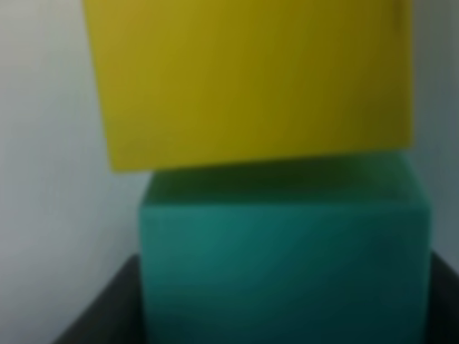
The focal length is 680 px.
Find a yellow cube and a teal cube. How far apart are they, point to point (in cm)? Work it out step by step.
Yellow cube: pixel (244, 3), depth ~ 9.4 cm
Teal cube: pixel (283, 281), depth ~ 10.8 cm
Gap in the image plane ~ 4.2 cm
Depth gap = 10.8 - 9.4 = 1.4 cm
Total distance = sqrt(gap in the image plane**2 + depth gap**2) = sqrt(4.2**2 + 1.4**2) = 4.4 cm
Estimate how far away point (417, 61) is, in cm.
13.1
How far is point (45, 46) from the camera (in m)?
0.13
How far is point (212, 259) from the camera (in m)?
0.11
